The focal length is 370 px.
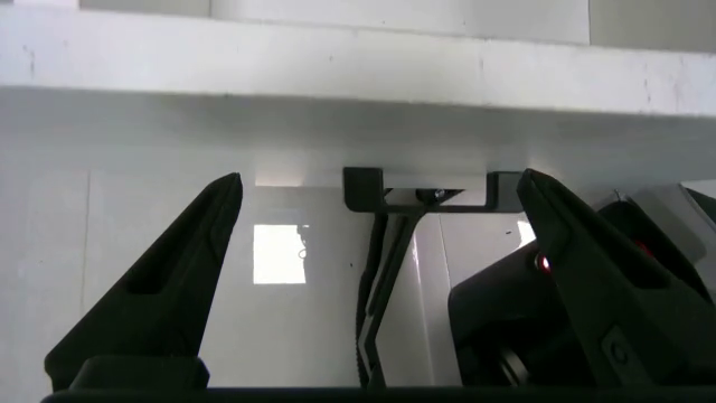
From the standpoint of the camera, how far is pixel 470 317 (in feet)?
1.250

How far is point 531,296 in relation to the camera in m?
0.394

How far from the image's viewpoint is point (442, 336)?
36.8cm

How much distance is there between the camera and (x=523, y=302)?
0.396 meters

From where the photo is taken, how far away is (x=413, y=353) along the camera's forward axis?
0.367 m

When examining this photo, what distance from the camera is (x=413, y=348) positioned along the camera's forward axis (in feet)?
1.204

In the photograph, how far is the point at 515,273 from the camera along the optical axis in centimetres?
38.5

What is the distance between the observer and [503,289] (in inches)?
15.18

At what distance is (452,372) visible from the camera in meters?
0.368
